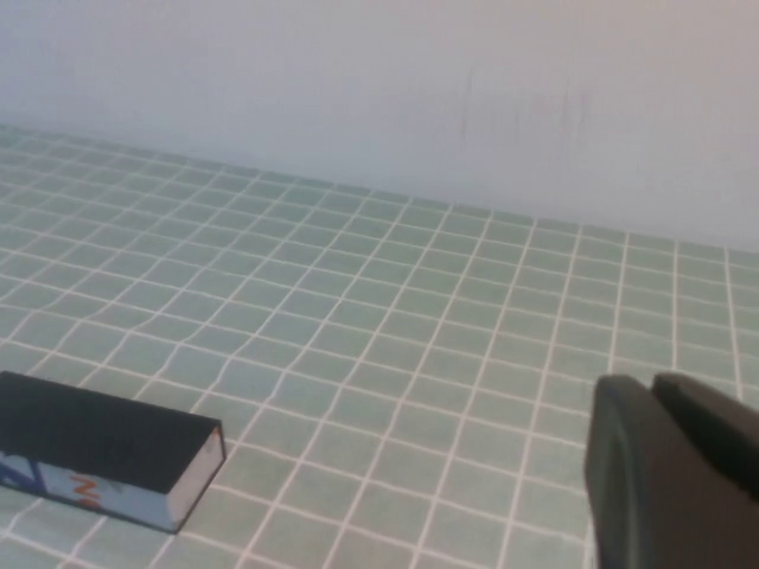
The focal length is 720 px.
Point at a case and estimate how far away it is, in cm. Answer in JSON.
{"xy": [108, 445], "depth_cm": 45.4}
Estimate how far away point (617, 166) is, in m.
0.735
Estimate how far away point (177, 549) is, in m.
0.450
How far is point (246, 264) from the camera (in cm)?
74.6
